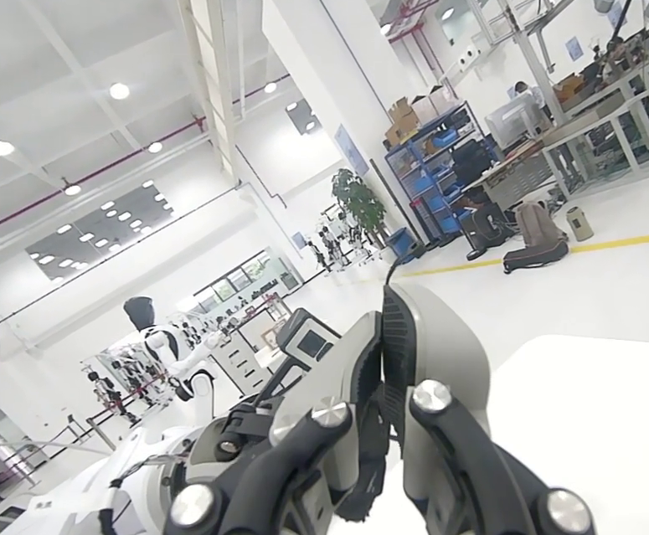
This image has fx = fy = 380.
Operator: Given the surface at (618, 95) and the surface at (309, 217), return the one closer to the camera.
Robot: The surface at (618, 95).
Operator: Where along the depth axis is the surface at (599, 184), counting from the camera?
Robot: 3.30 metres.
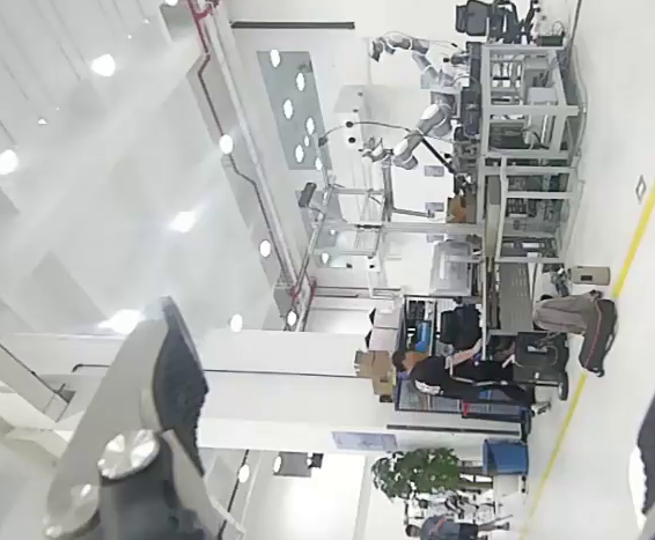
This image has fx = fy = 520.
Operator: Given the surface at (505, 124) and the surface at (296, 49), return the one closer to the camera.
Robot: The surface at (505, 124).
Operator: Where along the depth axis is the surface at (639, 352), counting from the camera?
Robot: 2.46 metres.
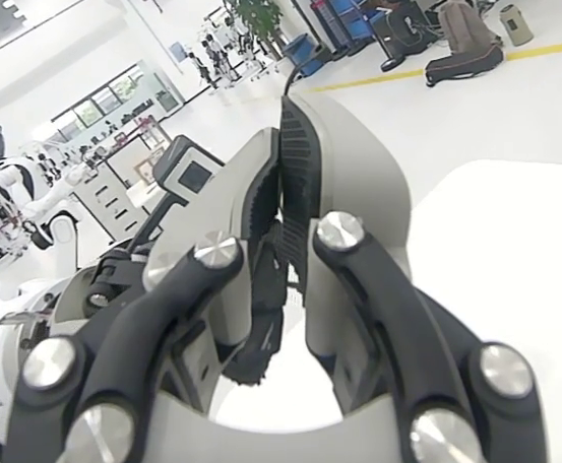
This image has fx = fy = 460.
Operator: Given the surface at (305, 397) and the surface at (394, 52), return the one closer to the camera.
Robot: The surface at (305, 397).
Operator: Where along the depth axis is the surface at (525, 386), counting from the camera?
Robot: 0.08 metres.
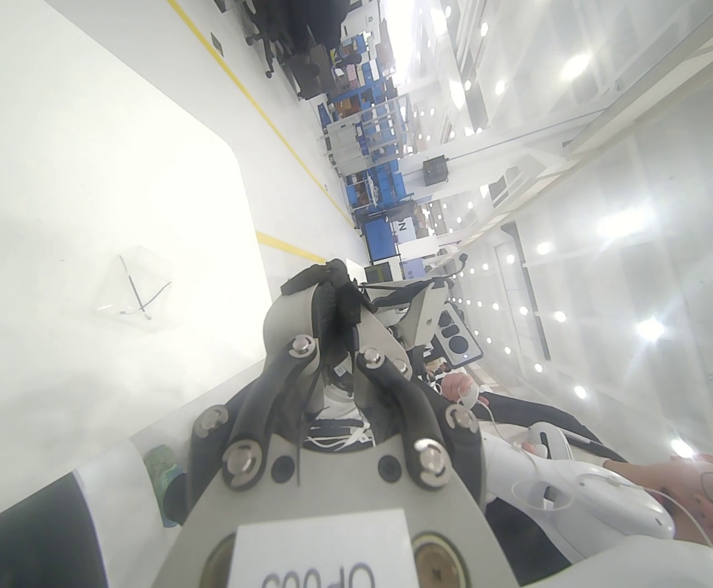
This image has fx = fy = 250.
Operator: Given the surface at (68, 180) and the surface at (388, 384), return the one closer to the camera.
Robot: The surface at (388, 384).
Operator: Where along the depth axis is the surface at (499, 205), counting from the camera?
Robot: 5.53 metres.
